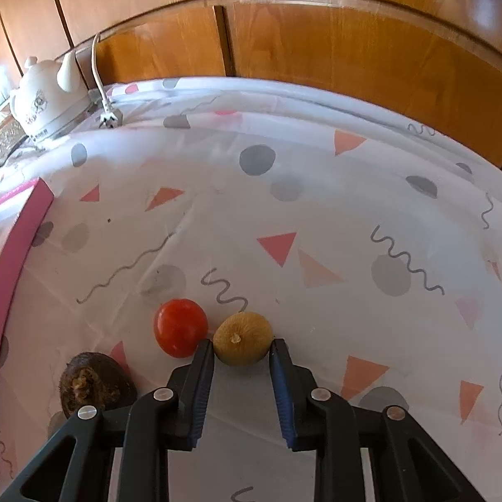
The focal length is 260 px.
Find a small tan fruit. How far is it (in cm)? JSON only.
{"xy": [242, 339], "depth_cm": 11.1}
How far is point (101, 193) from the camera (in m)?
0.208
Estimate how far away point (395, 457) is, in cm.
4.6
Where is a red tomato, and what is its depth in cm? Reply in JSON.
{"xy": [180, 321], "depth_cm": 12.3}
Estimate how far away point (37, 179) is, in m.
0.188
